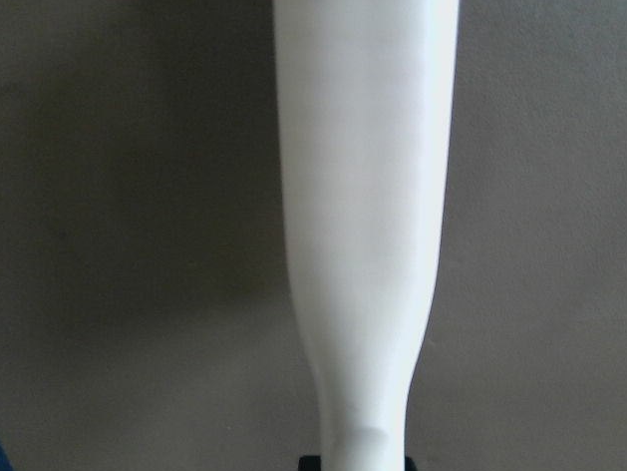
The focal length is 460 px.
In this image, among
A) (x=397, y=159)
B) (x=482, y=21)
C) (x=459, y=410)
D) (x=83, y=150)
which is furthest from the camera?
(x=459, y=410)

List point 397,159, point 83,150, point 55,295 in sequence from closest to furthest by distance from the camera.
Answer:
point 397,159 → point 83,150 → point 55,295

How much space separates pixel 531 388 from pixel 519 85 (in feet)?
0.455

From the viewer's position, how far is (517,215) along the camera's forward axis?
0.181 m

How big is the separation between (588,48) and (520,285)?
3.67 inches

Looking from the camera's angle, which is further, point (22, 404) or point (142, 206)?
point (22, 404)

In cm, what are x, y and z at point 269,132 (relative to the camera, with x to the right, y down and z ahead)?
(-1.6, -3.8, 17.0)

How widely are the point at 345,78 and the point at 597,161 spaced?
12.1 centimetres

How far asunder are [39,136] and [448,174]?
0.154 meters

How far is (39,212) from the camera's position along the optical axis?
7.27 inches

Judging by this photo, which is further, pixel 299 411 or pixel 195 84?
pixel 299 411

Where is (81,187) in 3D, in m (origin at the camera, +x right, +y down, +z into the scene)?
(-0.091, -0.019, 0.180)

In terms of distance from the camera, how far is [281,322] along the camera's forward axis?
0.204 meters

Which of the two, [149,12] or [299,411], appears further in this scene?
[299,411]

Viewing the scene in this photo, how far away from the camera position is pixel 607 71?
0.522 ft

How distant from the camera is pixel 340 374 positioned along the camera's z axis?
0.115 meters

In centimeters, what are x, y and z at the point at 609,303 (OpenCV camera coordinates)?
(12.7, 2.9, 19.6)

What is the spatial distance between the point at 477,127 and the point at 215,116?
0.096 meters

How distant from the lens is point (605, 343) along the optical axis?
0.204 metres

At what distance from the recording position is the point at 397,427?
0.390ft

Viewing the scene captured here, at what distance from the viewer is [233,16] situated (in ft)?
0.508

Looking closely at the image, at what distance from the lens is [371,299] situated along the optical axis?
0.111 metres

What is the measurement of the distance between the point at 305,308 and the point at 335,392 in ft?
0.073
